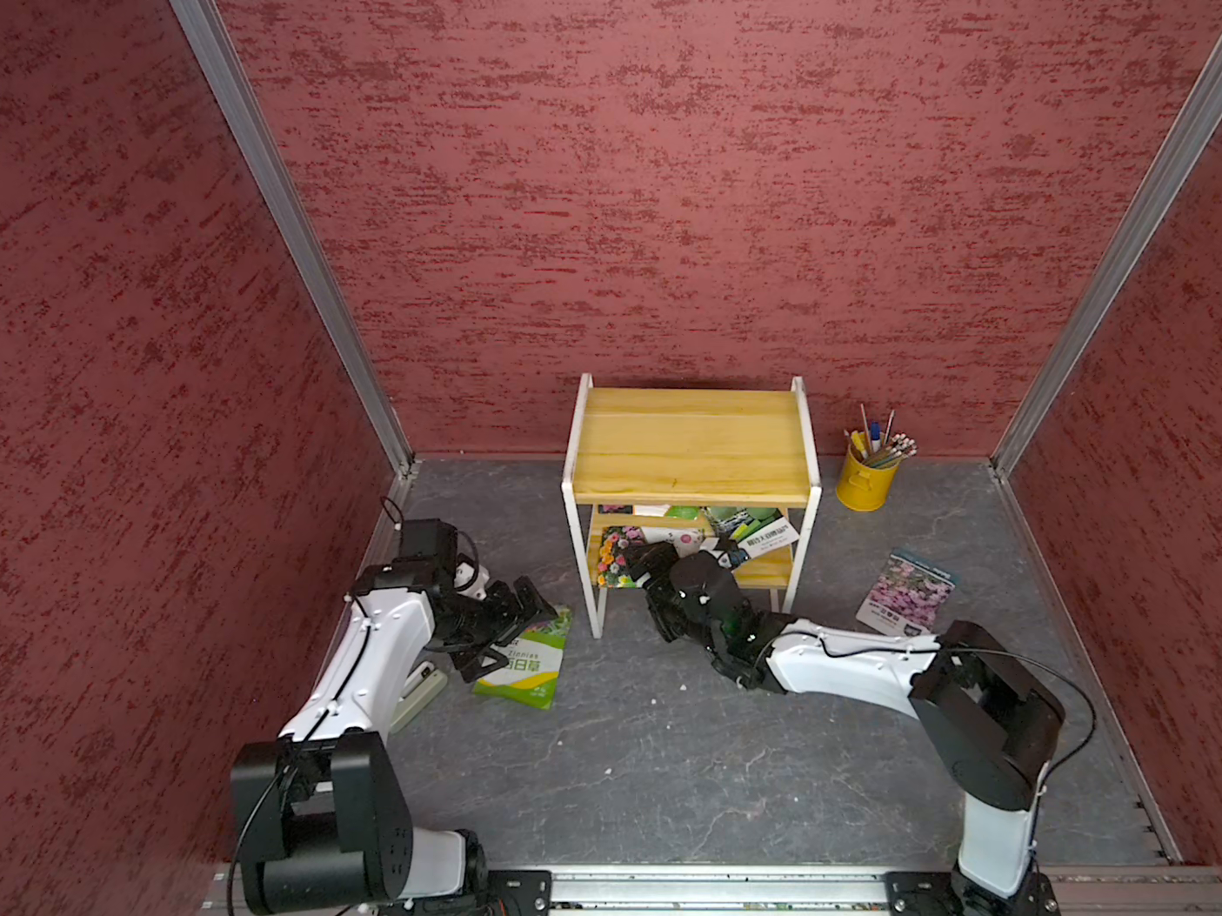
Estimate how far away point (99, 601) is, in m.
0.613
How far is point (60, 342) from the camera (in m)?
0.573
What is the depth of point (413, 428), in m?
1.222
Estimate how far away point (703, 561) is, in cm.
70.8
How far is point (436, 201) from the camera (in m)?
0.886
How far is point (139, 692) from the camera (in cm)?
66.1
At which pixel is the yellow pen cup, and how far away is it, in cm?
(867, 479), 108.8 cm
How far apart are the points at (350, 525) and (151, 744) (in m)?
0.470
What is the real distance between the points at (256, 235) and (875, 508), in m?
1.037
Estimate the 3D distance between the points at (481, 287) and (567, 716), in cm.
67.2
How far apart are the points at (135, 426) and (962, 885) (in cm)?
98.9
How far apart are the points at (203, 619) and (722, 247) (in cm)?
83.6
